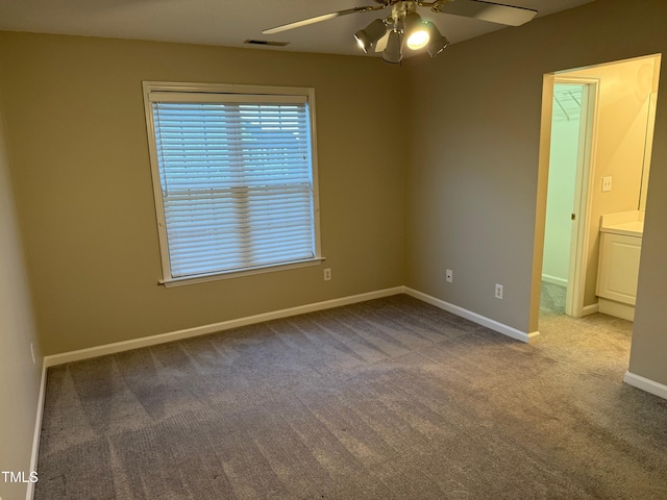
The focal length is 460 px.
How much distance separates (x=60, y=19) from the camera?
2.76 metres

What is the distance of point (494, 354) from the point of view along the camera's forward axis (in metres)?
3.40

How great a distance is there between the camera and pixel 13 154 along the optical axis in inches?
122

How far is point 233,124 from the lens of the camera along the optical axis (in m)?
3.77

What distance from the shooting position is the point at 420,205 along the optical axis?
452 cm

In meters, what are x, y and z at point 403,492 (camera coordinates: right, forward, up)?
(0.31, 2.06, -1.08)

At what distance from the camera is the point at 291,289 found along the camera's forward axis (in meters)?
4.30

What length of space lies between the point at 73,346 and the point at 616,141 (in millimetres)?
4635

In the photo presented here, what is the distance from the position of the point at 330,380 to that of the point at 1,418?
186 centimetres

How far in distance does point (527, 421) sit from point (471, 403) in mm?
323

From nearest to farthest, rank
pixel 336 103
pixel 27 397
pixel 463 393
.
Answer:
pixel 27 397
pixel 463 393
pixel 336 103

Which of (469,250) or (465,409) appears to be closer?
(465,409)

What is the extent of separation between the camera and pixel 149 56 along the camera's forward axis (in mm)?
3395

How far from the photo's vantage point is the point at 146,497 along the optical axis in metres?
2.08

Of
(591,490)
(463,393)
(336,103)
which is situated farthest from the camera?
(336,103)

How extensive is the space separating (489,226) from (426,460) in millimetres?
2109

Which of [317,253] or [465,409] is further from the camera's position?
[317,253]

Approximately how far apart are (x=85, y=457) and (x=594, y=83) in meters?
4.27

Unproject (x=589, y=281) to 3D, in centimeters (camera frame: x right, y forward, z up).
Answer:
(224, 405, -28)

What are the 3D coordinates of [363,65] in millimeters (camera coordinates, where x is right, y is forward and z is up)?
(273, 4246, 1700)

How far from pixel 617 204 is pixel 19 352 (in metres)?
4.46

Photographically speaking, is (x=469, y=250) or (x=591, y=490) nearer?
(x=591, y=490)

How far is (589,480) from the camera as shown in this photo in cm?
210
